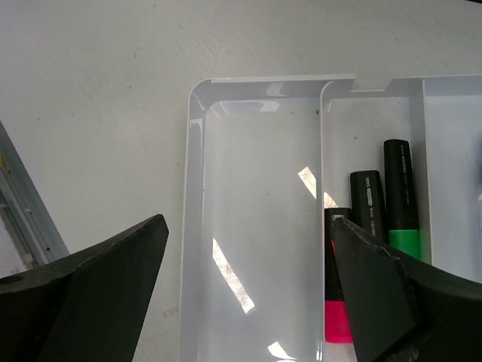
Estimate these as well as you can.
Which way, left or right, is the wrong direction to pan the camera to centre the pink highlighter at (x=338, y=332)?
Left.

Could the gripper sweep through the whole left half of the photo and hit the pink highlighter at (x=338, y=332)?
No.

